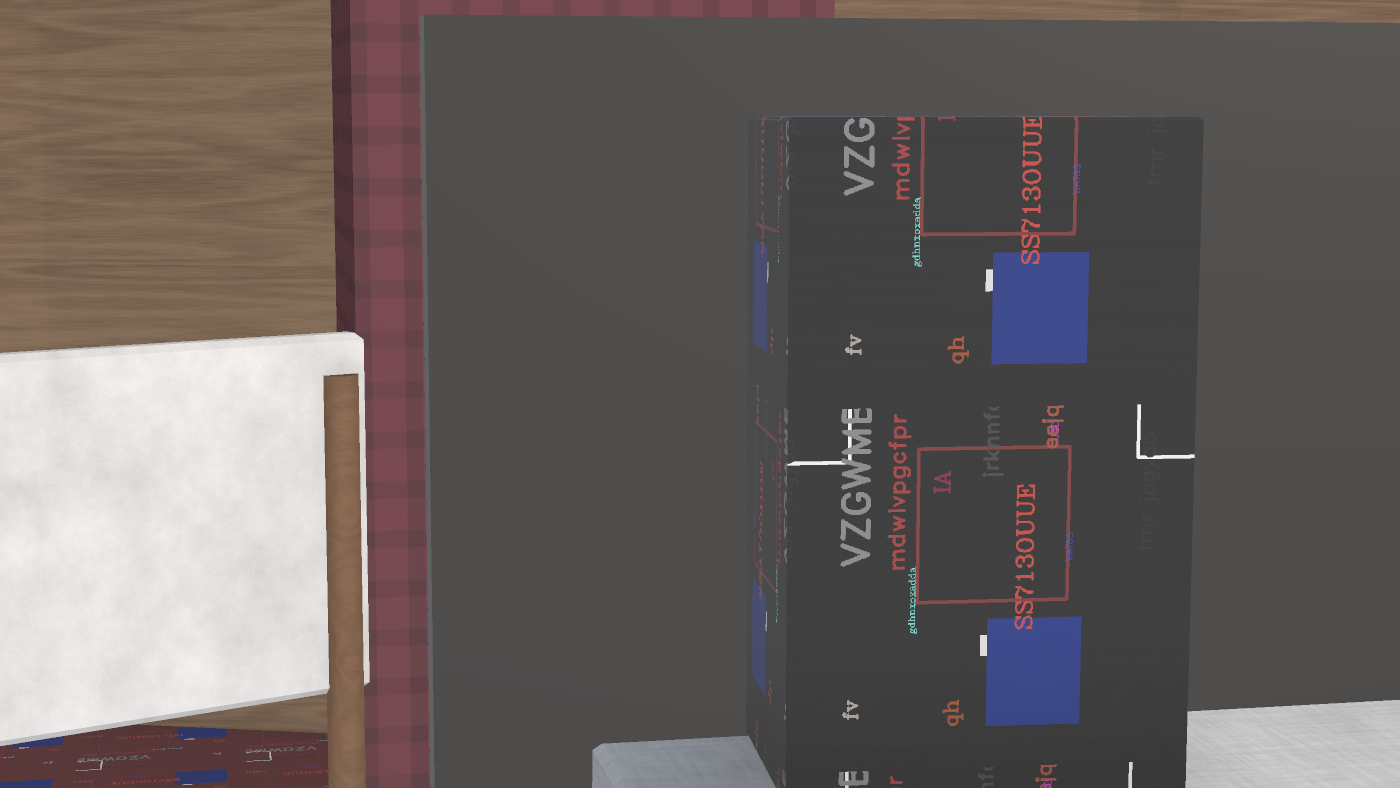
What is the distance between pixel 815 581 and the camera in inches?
20.14

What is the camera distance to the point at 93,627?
1635mm

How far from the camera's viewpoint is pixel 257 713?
381.1 centimetres

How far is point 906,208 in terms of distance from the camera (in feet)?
1.653

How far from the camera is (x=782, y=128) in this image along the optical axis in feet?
1.666

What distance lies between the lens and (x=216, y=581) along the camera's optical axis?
168.6 cm

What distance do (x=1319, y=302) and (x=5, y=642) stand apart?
99.6 cm

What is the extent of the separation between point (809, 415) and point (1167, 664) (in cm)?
10.1

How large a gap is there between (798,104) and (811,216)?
0.411 metres

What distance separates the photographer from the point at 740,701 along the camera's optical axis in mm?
930

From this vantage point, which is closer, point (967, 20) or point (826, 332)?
point (826, 332)

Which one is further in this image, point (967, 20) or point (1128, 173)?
point (967, 20)

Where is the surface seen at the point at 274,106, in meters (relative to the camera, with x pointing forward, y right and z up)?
(3.681, -0.675, 0.456)

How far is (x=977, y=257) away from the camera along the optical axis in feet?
1.664

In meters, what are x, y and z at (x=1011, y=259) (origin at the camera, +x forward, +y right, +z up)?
(0.508, 0.068, 0.029)

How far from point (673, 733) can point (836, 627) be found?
0.423 meters

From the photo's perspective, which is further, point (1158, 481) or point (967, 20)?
point (967, 20)

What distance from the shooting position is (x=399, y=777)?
2708 mm

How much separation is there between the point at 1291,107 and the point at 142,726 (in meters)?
3.186

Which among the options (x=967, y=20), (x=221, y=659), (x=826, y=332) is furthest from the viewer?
(x=221, y=659)

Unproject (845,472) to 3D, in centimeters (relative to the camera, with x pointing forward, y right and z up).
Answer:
(50.9, 3.2, -1.7)

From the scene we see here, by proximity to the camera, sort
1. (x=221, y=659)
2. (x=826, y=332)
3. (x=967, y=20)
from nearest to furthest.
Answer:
1. (x=826, y=332)
2. (x=967, y=20)
3. (x=221, y=659)

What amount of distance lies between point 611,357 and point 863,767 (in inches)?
15.85
